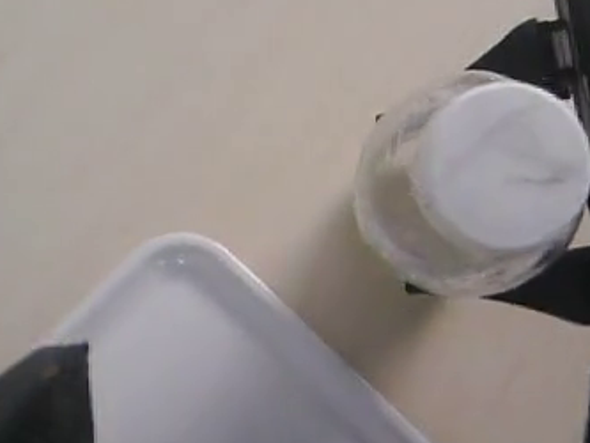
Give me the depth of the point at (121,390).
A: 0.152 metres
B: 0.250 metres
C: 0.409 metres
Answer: C
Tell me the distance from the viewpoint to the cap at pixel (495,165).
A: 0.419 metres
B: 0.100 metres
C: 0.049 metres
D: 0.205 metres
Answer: D
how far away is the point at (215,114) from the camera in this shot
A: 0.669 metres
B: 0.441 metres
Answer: B
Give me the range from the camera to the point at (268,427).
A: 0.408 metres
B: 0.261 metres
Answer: A
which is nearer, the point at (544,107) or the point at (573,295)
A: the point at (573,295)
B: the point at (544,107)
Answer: B
